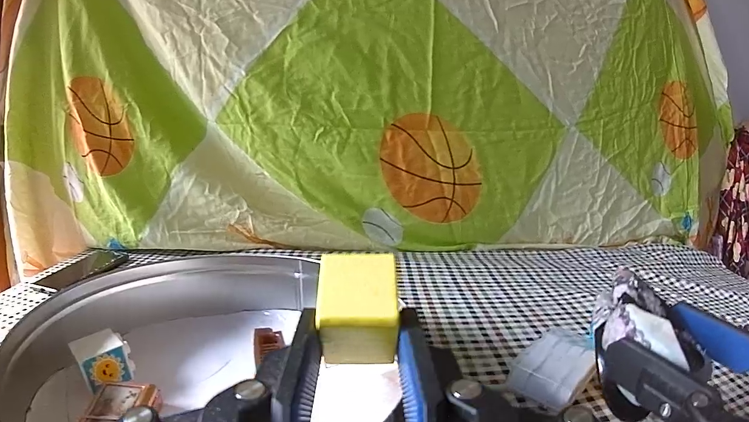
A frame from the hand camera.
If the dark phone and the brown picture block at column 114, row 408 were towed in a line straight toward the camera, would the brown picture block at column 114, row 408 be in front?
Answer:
yes
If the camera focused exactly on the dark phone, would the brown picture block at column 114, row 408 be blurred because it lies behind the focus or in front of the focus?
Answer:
in front of the focus
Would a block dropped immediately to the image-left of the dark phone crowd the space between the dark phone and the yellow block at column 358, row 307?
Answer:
no
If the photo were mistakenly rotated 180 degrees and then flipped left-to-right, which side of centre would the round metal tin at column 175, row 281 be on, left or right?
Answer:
left
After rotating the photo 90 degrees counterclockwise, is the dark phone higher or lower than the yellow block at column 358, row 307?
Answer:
lower
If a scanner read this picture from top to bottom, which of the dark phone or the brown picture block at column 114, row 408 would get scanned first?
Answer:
the dark phone
